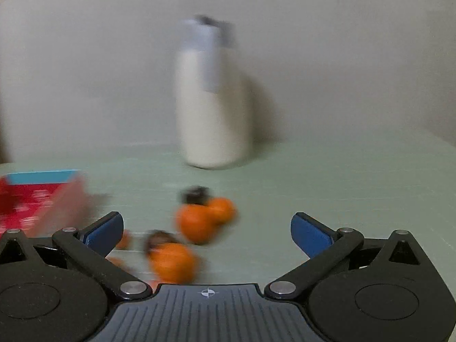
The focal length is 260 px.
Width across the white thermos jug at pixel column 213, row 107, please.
Looks like 12.6 cm.
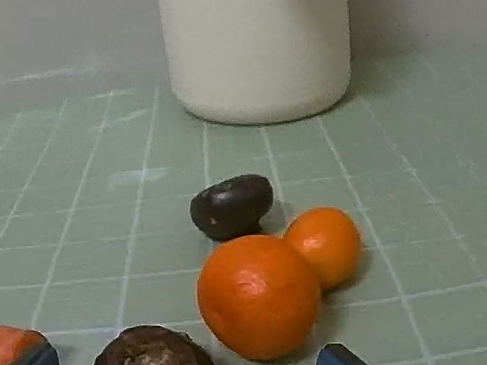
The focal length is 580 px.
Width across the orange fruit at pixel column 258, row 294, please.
Looks like 4.1 cm.
